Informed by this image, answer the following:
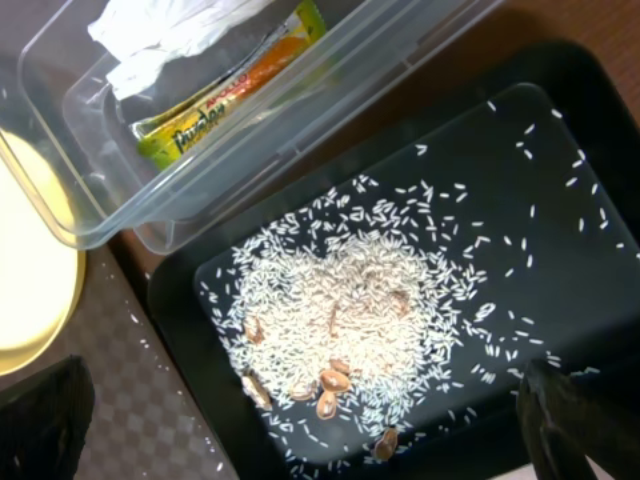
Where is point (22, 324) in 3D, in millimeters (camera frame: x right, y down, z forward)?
(-227, 65, 317)

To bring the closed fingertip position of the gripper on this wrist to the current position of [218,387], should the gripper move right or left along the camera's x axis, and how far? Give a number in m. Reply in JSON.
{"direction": "left", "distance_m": 0.061}

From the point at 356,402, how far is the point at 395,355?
4.0 centimetres

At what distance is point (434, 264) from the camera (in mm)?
261

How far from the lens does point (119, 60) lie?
10.47 inches

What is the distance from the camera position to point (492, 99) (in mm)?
250

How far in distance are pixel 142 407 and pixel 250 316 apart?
10.8 cm

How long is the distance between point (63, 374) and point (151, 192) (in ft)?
0.363

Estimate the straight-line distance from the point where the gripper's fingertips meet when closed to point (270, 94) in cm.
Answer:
12.1

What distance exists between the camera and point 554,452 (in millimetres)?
87

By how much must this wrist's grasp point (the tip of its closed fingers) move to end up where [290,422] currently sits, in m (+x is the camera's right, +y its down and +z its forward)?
(-0.015, 0.085, 0.189)

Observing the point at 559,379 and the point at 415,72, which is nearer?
the point at 559,379

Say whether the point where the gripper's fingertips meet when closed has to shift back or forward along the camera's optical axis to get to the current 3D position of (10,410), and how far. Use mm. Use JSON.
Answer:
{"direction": "back", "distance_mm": 26}

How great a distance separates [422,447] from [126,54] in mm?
303

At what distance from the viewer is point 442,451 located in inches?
10.36

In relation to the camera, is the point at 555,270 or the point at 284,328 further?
the point at 284,328

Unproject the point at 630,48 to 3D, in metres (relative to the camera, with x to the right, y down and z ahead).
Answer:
(0.165, -0.102, 0.236)

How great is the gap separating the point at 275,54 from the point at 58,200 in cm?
14.3

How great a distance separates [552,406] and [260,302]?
0.215 meters

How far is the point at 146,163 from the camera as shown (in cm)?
28.9

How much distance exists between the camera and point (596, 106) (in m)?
0.223

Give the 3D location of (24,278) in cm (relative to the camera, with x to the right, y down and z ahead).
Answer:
(-22.4, 2.9, 31.5)

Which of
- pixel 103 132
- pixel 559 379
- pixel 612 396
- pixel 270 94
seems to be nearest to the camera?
pixel 559 379

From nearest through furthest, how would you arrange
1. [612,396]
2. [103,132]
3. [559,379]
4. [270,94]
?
[559,379], [270,94], [612,396], [103,132]

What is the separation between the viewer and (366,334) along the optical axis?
0.270m

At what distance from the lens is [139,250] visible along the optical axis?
29.9cm

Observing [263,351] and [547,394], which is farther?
[263,351]
